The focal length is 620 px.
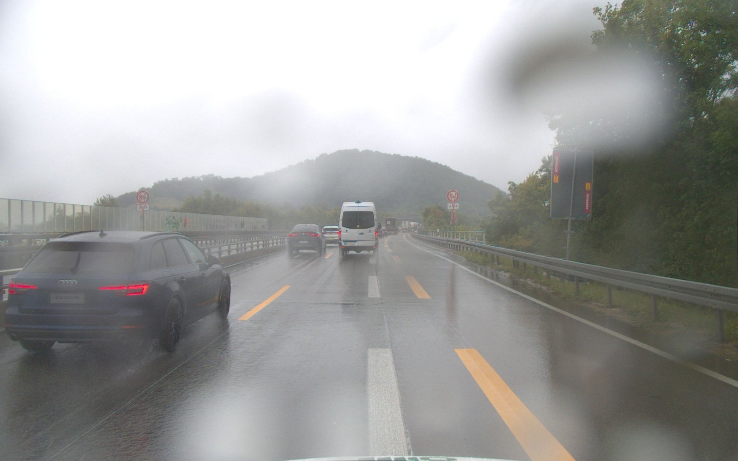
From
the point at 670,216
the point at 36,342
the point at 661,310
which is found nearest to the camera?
the point at 36,342

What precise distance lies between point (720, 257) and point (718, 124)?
127 inches

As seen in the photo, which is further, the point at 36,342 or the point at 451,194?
the point at 451,194

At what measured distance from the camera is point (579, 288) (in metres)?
14.8

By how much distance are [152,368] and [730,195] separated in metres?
14.2

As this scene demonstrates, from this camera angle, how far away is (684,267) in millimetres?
18972

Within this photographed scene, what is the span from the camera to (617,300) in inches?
514

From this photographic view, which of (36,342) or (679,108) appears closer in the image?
(36,342)

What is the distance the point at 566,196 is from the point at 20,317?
16291 mm

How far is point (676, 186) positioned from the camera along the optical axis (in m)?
18.2

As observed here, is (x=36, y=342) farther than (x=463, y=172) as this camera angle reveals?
No

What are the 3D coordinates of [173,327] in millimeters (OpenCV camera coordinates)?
(-2070, 987, 6375)

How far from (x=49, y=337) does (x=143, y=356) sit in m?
0.89

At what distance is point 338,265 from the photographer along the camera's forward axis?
29.7 meters

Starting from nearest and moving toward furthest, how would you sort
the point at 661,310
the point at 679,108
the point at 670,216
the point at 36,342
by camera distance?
the point at 36,342 → the point at 661,310 → the point at 679,108 → the point at 670,216

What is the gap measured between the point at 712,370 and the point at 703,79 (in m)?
13.0

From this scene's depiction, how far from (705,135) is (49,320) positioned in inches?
638

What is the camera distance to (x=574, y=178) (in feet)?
62.6

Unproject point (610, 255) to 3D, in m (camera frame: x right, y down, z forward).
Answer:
(8.13, 0.95, 21.45)

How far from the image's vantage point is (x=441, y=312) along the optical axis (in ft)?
125

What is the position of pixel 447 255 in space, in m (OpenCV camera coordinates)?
(4.43, 1.70, 38.16)

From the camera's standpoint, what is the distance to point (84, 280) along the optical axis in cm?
621

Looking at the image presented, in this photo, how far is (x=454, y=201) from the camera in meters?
38.1
